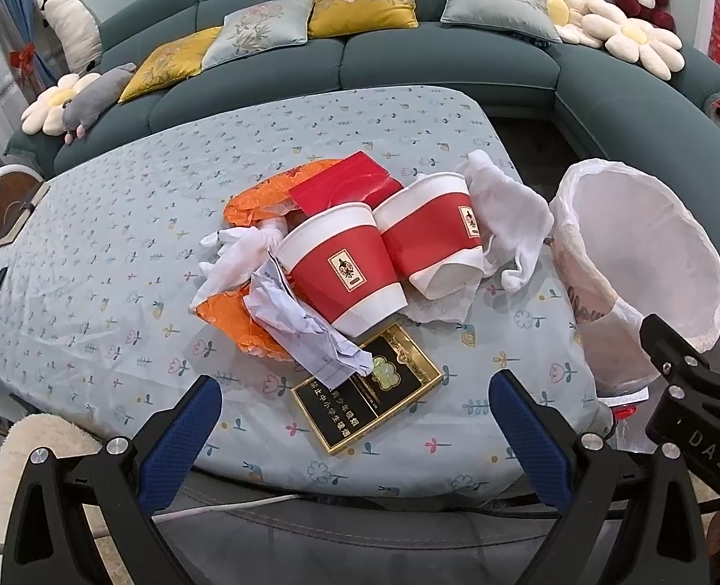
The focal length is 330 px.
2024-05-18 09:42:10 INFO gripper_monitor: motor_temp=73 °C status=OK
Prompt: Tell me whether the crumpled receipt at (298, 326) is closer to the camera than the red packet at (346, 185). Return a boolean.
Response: True

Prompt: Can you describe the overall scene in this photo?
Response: A pile of litter, including paper cups, crumpled paper and wrappers, sits on a table with a patterned cloth. Behind it is a large sofa with cushions and plush toys, and parts of a gripper show along the bottom of the view.

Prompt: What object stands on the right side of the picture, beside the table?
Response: It is a trash bin lined with a white plastic bag.

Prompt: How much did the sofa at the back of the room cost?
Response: The photo can't show what the sofa cost, so I can't tell.

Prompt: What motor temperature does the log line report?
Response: 73 °C

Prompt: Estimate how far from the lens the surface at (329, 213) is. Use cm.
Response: 24.4 centimeters.

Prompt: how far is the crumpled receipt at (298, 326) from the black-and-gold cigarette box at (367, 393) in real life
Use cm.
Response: 6.7 centimeters.

